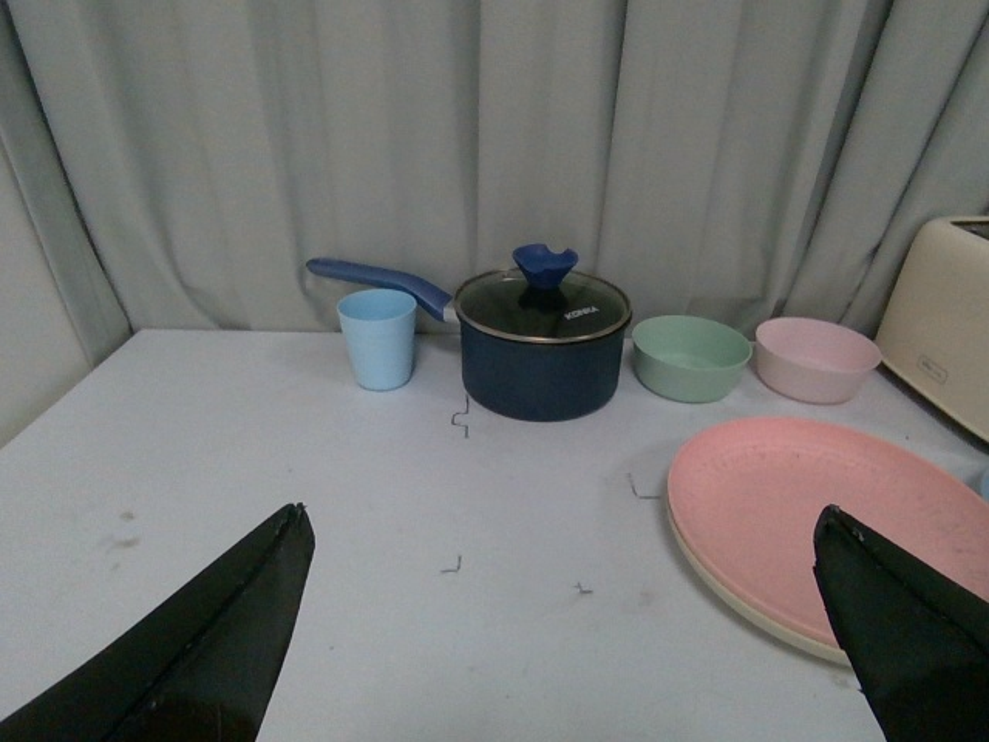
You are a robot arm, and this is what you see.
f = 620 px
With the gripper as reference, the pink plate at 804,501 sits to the right.
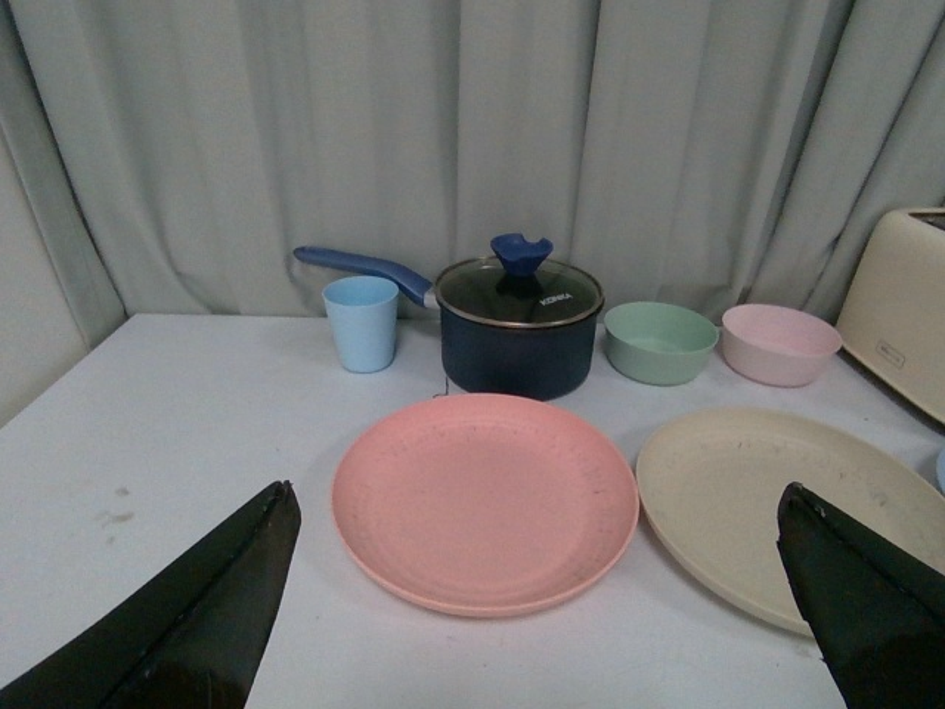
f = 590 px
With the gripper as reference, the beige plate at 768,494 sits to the right.
